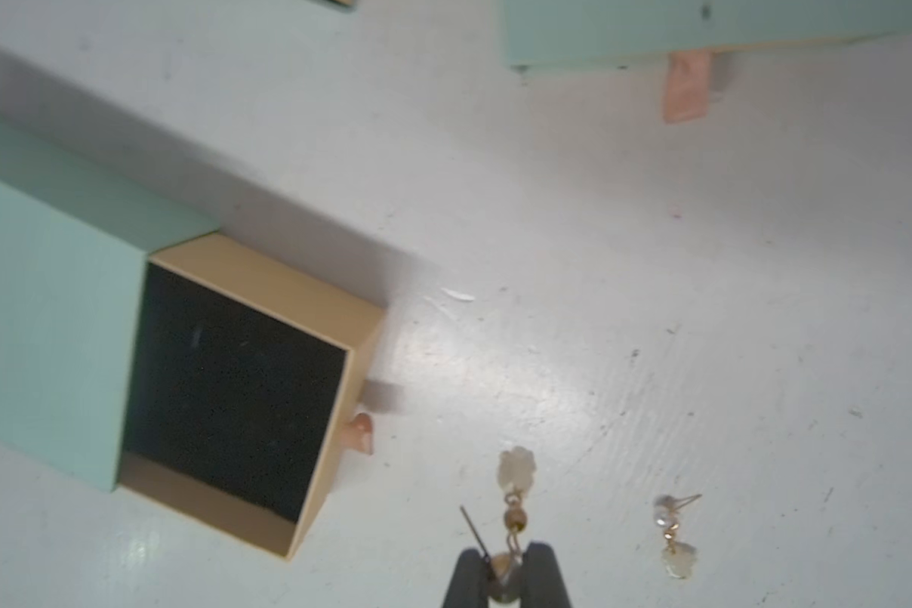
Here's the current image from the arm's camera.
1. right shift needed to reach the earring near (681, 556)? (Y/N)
Y
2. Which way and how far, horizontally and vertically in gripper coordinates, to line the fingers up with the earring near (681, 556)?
8.1 cm right, then 8.6 cm down
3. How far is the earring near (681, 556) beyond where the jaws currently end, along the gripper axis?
Around 6.7 cm
